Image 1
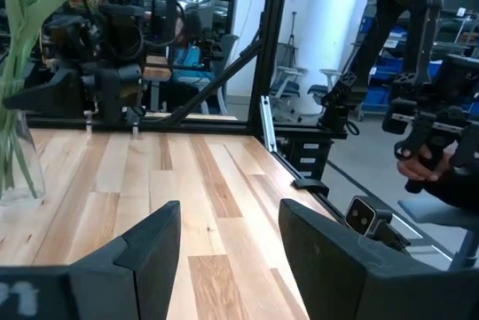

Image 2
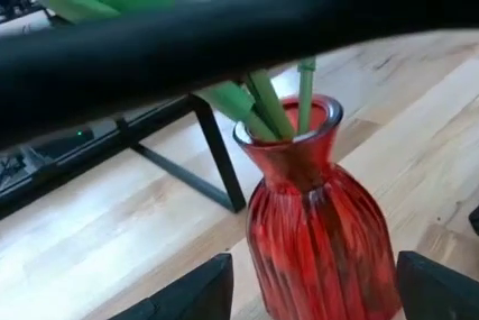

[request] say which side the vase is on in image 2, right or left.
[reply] right
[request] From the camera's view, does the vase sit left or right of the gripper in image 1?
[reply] left
